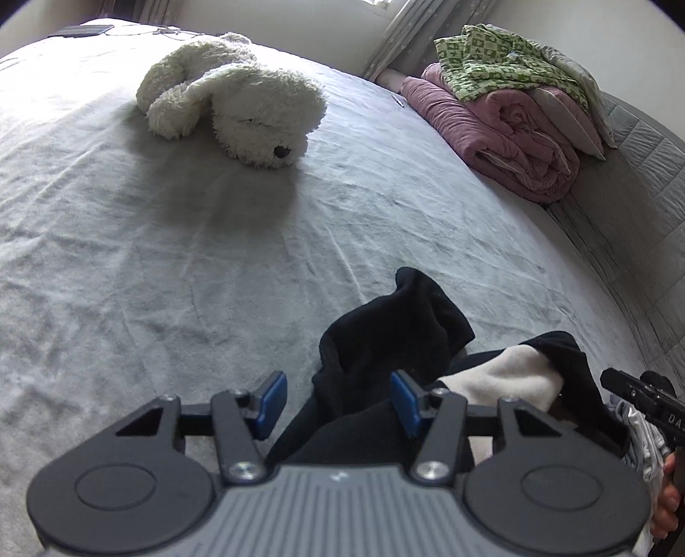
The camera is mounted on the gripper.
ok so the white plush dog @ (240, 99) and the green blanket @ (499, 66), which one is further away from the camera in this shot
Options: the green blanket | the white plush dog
the green blanket
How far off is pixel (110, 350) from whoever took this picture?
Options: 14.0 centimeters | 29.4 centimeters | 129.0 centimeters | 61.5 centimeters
14.0 centimeters
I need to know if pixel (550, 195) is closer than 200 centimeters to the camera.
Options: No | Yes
Yes
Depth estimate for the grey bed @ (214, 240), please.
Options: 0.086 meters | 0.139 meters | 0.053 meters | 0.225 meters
0.225 meters
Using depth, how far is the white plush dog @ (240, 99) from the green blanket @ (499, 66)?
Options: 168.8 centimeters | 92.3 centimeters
92.3 centimeters
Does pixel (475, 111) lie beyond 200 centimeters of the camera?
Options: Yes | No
No
